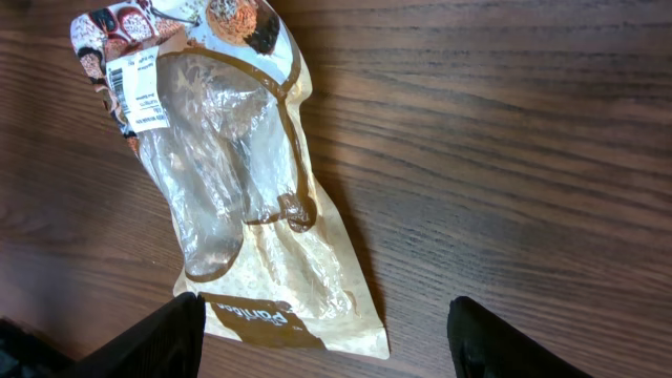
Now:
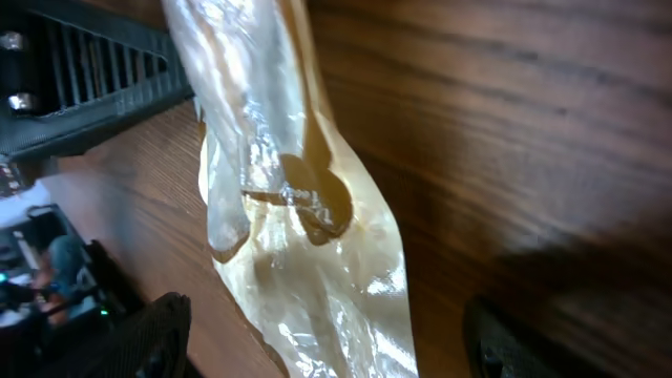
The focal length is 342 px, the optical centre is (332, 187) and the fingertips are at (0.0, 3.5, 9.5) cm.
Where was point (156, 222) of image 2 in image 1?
[112, 278]
